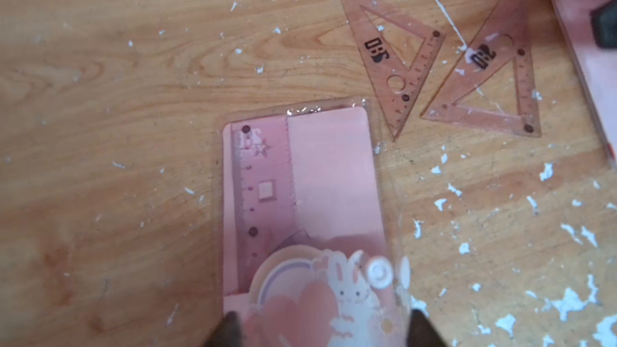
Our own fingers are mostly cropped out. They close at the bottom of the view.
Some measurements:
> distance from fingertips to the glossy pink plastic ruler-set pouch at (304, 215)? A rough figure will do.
About 0.07 m
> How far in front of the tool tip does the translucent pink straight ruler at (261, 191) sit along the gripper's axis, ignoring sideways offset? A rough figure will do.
About 0.07 m
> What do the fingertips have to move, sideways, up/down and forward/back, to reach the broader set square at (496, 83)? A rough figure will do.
0.10 m right; 0.03 m up; 0.12 m forward
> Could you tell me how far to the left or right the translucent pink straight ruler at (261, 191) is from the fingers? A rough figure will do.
0.03 m left
